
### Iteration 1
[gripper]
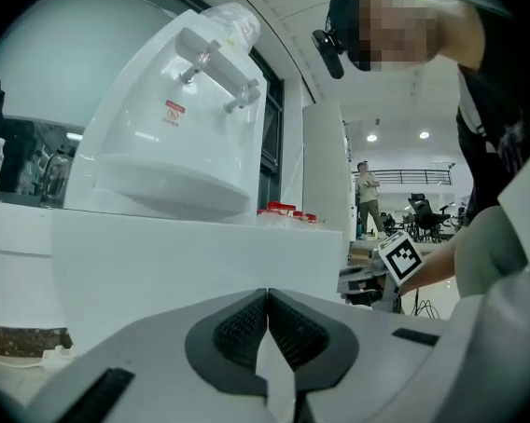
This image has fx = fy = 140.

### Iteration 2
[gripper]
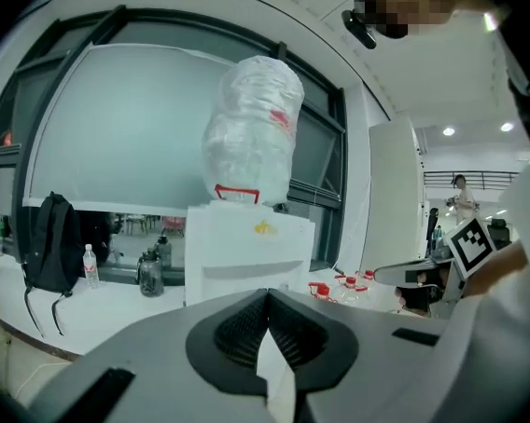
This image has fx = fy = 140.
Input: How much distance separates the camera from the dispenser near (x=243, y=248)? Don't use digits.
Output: Twenty-five centimetres
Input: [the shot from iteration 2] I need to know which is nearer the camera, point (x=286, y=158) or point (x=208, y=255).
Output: Point (x=208, y=255)
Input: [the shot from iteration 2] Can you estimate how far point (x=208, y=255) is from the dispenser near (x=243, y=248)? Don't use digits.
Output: Six centimetres
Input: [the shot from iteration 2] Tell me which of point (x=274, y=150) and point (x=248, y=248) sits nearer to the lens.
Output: Point (x=248, y=248)
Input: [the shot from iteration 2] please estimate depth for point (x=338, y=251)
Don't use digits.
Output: One hundred twenty-eight centimetres
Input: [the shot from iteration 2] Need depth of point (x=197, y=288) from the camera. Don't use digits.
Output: Twenty-one centimetres
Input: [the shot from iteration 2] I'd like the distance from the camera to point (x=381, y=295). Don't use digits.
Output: Eighty-two centimetres
